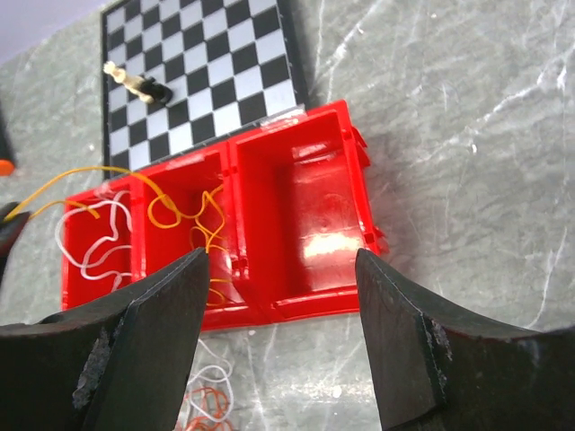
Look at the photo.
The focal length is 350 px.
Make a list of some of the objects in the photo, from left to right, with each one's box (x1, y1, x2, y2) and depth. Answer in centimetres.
- yellow string: [4, 166, 177, 222]; 40.2 cm
- red plastic bin: [62, 101, 388, 330]; 38.6 cm
- black and white chessboard: [102, 0, 307, 171]; 43.8 cm
- chess piece: [103, 61, 155, 103]; 45.3 cm
- chess piece: [137, 77, 173, 105]; 46.0 cm
- yellow string: [147, 185, 223, 229]; 42.8 cm

